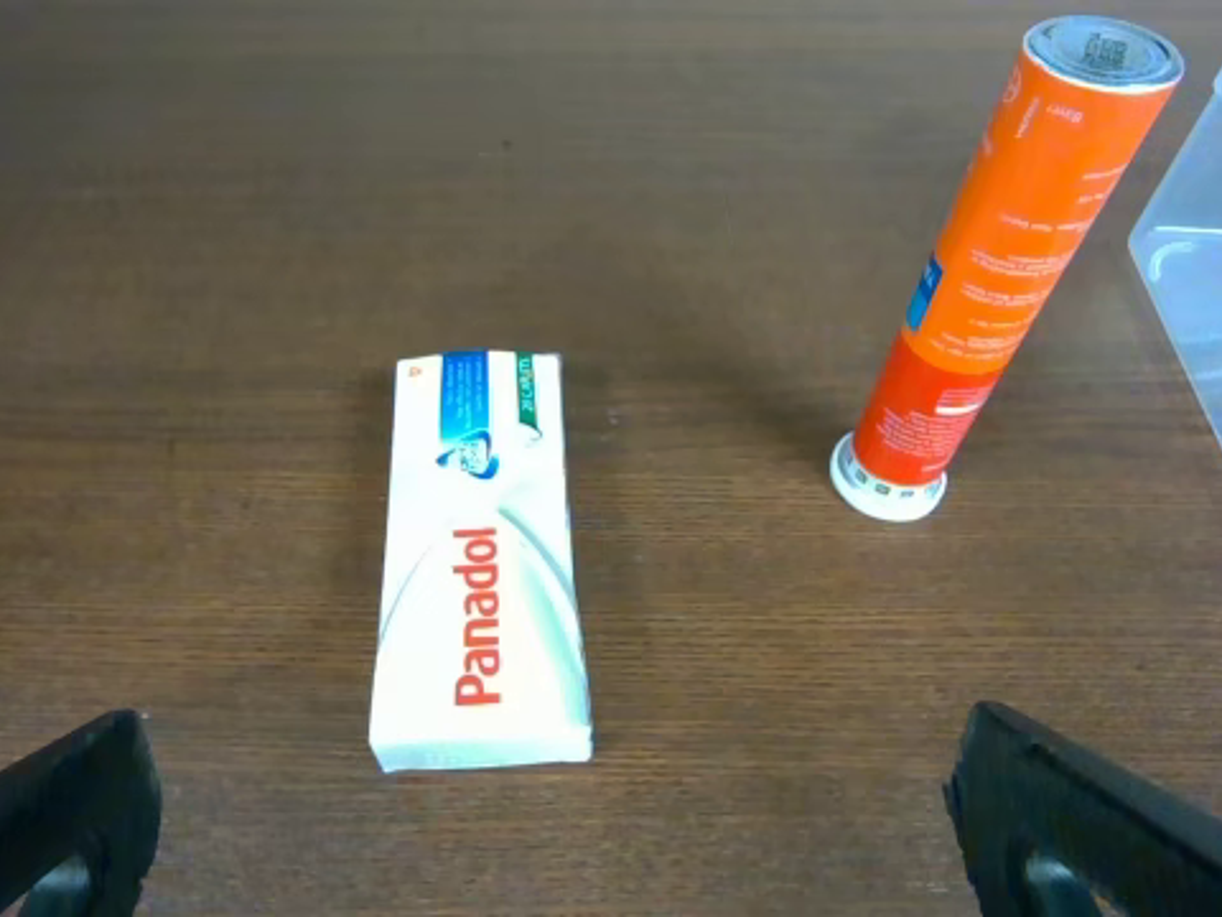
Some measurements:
Range to the white cap seen at (892,500), in centimetres? Just the number.
Answer:
25.0
What would you say the width of the white Panadol box seen at (477,671) is, in centimetres? Just the number.
Answer:
4.8
